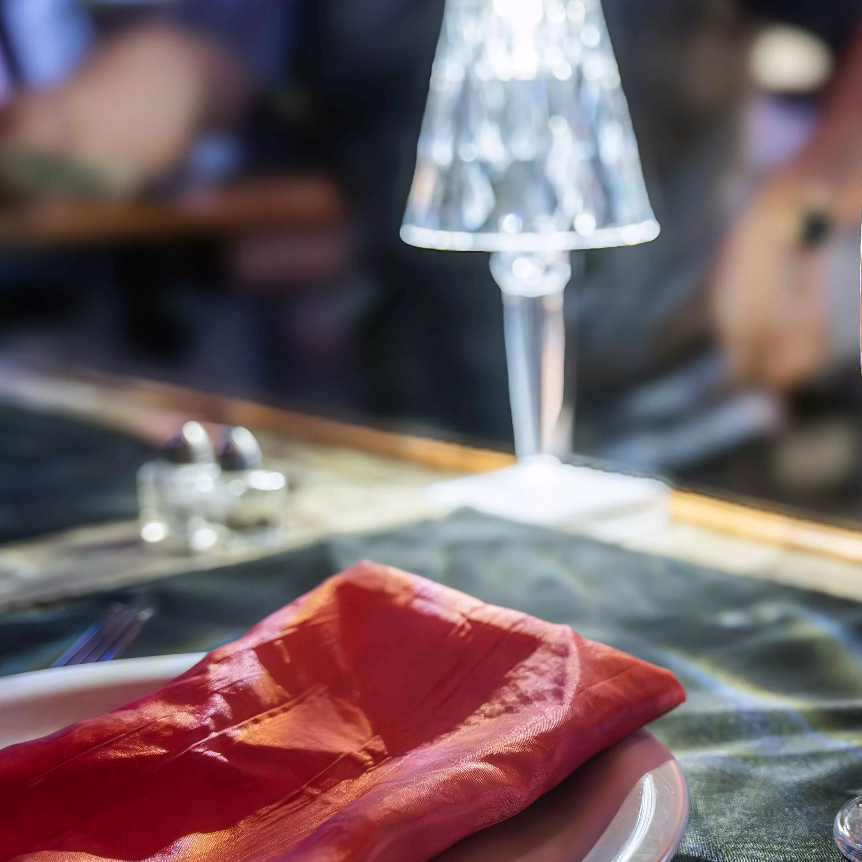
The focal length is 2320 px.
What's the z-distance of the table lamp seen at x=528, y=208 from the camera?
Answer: 1.090 meters.
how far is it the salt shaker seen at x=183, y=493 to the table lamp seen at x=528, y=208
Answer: 0.217 meters.
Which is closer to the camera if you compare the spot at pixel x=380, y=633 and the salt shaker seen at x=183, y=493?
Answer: The spot at pixel x=380, y=633.
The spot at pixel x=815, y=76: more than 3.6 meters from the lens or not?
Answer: No.
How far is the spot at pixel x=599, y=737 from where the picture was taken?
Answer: 0.681 meters.
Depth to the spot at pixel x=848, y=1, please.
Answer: 1.540 meters.
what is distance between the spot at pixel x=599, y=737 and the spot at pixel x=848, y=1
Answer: 0.952 meters.
